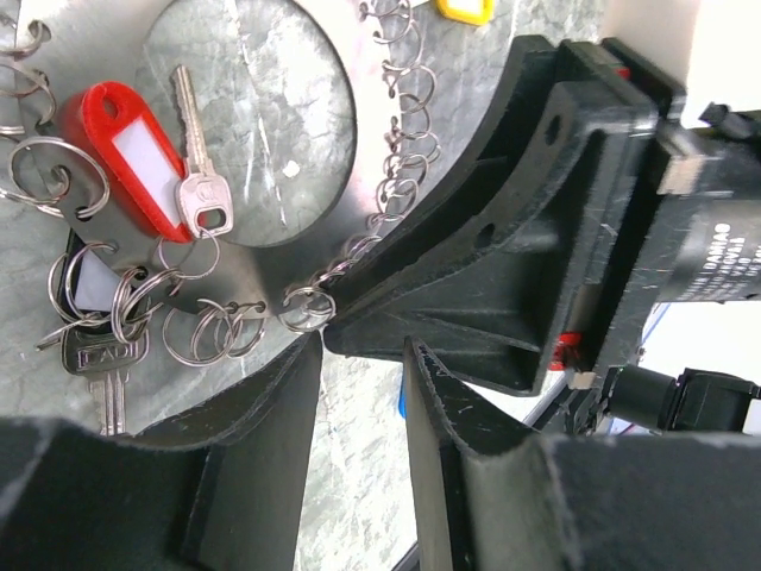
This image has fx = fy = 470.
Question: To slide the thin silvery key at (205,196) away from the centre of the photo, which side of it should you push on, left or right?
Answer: right

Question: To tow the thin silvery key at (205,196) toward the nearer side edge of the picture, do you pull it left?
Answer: yes

